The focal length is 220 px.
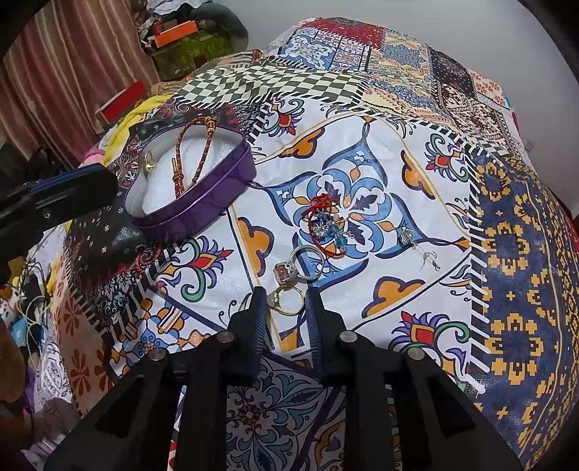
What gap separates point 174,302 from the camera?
12.4cm

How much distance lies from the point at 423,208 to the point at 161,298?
0.616 ft

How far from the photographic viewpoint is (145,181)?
0.148m

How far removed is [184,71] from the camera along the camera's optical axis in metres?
1.103

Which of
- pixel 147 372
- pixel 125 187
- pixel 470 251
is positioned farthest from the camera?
pixel 125 187

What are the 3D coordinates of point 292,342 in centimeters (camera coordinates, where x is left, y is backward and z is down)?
(-0.5, -10.9, 5.4)

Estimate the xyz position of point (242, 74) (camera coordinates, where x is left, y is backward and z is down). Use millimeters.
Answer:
(54, -244, -229)

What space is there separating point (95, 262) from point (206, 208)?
111 mm

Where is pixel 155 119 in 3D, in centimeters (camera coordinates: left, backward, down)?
(15.7, -21.4, -14.8)

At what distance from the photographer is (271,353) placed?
0.349ft

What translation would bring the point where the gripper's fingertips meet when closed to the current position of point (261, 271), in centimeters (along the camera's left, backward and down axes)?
(1.3, -0.2, -1.7)

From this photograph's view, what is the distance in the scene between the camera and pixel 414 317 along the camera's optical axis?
0.336 feet

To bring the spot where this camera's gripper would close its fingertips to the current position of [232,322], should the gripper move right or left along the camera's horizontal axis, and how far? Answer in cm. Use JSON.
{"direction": "left", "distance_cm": 2.2}

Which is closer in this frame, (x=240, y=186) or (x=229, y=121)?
(x=240, y=186)

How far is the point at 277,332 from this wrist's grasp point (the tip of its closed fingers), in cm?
2.1

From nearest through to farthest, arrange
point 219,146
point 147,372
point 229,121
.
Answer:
1. point 147,372
2. point 219,146
3. point 229,121

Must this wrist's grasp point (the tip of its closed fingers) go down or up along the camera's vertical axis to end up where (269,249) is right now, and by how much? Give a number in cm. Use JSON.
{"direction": "up", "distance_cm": 3.0}

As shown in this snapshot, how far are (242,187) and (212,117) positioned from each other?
0.395ft

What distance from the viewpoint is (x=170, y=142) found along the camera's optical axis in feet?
0.535

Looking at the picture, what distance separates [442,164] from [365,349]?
0.156 meters

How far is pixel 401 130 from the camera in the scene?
14.8cm

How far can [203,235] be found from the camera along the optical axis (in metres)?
0.148

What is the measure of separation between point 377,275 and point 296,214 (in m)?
0.067

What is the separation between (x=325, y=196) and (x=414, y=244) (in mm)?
70

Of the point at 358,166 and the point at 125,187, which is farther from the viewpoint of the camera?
the point at 125,187

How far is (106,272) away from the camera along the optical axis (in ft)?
0.429
